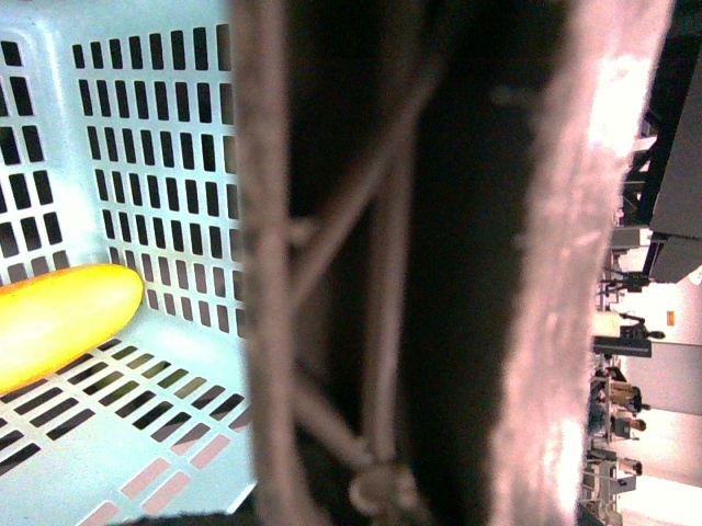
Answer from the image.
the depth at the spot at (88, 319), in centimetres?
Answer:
around 25.8 cm
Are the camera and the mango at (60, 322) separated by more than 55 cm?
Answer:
no
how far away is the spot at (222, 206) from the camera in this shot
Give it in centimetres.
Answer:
around 26.9 cm
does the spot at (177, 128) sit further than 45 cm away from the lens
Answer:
no
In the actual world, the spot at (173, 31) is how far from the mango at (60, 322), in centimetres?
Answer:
around 17.4 cm
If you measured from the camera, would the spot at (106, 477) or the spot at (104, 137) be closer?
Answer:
the spot at (106, 477)
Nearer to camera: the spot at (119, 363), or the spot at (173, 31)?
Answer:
the spot at (173, 31)
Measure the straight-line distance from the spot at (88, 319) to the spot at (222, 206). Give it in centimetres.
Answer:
around 10.3 cm
